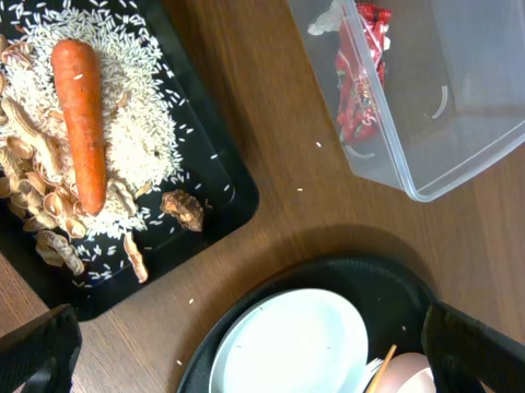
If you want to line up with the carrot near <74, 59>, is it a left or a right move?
Left.

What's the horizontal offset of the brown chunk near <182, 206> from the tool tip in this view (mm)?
62 millimeters to the left.

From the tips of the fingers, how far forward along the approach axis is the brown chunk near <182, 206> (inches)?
7.9 inches.

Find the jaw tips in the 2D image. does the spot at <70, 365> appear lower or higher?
Lower.

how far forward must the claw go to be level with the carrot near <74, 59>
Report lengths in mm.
196 millimeters.

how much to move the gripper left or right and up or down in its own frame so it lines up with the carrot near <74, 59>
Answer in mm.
127 millimeters to the left / 50 millimeters up.

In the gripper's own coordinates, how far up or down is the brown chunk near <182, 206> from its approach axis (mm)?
70 millimeters down.

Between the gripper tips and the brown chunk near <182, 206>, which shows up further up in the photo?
The brown chunk near <182, 206>.

